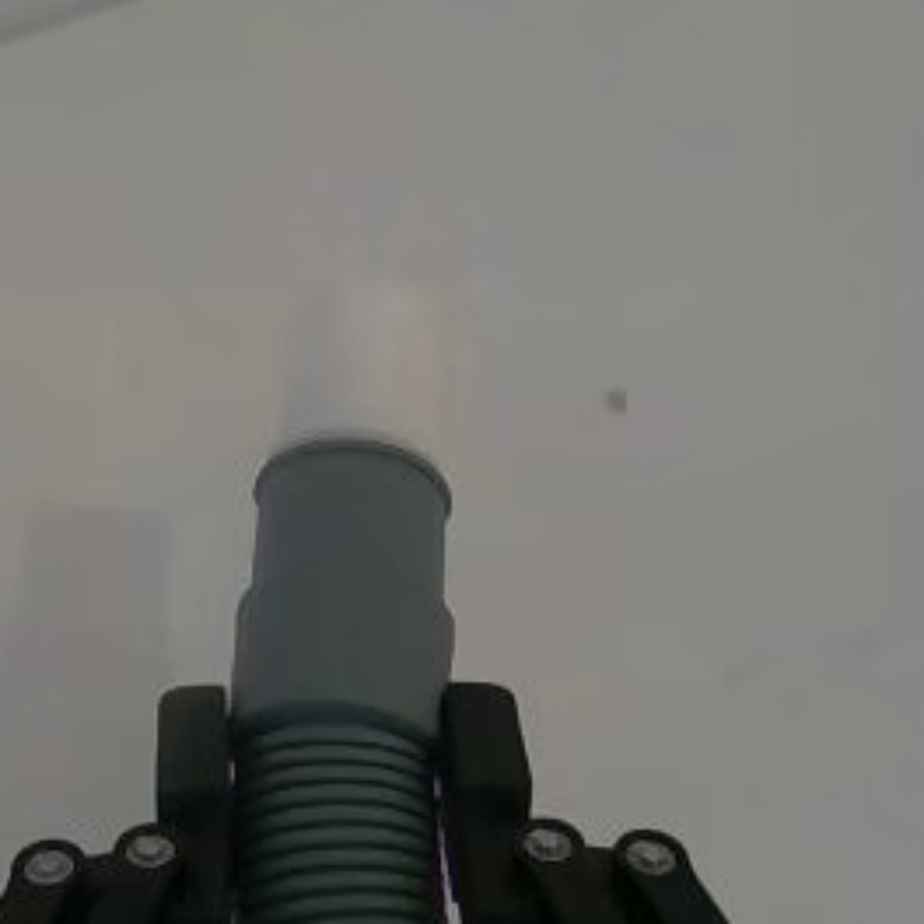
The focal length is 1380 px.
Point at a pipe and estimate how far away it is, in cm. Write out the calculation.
Pixel: (334, 901)
Edges: (232, 729), (439, 729)
Apparent size = 439 - 232 = 207 px
Actual size ≈ 2.6 cm
Distance = focal length · actual size / apparent size = 1380 · 2.6 / 207 = 17.3 cm
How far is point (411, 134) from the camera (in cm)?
34.2
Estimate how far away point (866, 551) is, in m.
0.275
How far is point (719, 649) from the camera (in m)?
0.256
